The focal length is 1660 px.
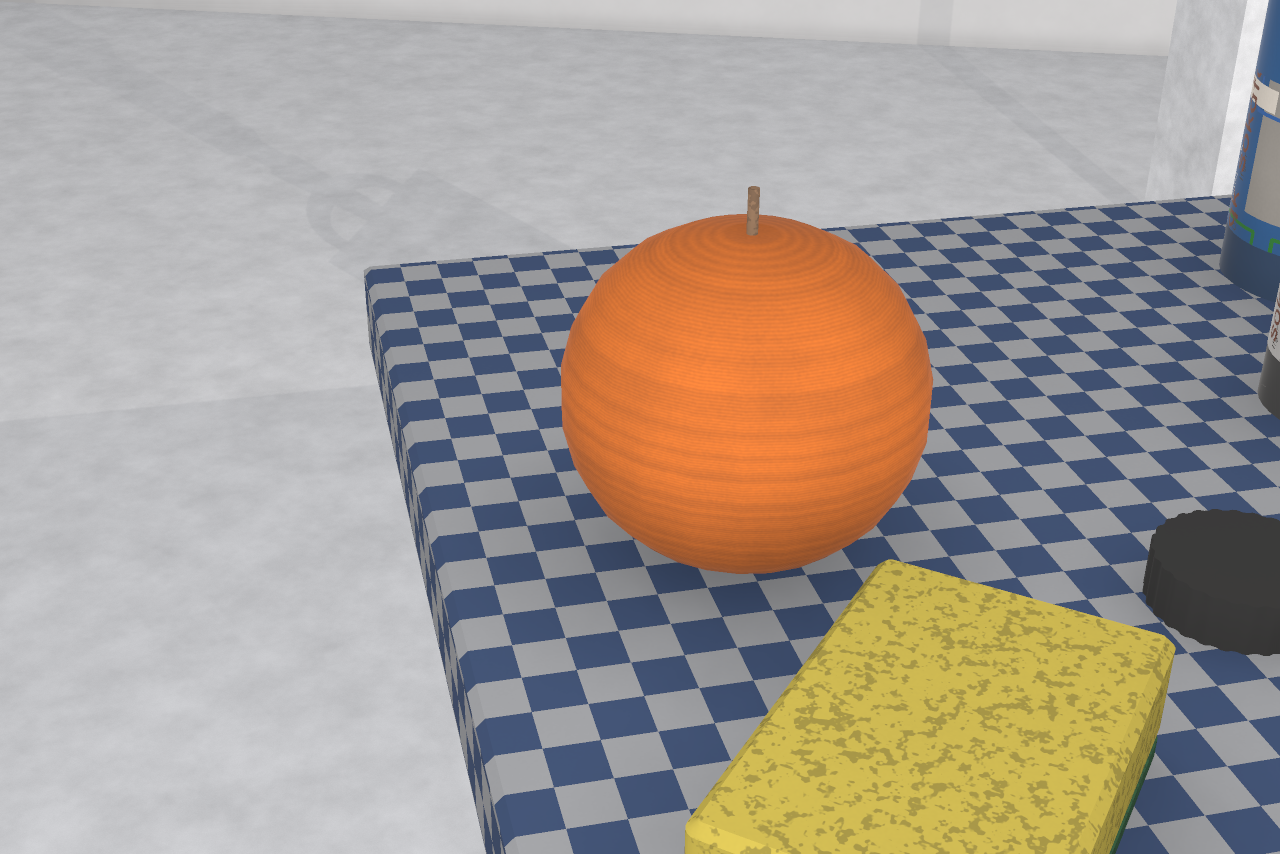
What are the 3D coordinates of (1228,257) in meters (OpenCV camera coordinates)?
(0.187, -0.054, 0.527)

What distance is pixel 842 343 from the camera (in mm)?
336

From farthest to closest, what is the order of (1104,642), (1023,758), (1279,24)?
(1279,24) > (1104,642) > (1023,758)

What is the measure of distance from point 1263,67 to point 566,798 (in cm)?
32.7

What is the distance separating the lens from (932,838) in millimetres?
261

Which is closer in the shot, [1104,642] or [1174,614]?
[1104,642]

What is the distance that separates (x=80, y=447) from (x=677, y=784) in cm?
171.6

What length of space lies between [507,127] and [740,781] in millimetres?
2725

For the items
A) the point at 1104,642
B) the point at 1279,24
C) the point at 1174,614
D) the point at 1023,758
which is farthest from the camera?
the point at 1279,24

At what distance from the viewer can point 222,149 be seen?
2.806 metres

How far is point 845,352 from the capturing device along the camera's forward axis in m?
0.336

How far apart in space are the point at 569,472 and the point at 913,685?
14.2cm

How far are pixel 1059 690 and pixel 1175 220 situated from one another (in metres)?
0.321

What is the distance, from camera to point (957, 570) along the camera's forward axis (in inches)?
14.92

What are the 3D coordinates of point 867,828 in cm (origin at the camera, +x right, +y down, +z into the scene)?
(3.6, 6.3, 26.3)

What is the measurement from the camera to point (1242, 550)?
365mm

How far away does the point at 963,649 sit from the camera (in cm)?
30.5

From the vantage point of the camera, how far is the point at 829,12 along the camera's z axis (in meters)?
3.409

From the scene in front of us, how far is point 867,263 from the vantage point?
0.357 m

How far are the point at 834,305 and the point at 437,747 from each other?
116.5 centimetres

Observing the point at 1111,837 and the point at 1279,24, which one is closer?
the point at 1111,837

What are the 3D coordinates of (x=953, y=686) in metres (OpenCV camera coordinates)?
(0.056, 0.046, 0.295)

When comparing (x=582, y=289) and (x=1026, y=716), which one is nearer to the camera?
(x=1026, y=716)
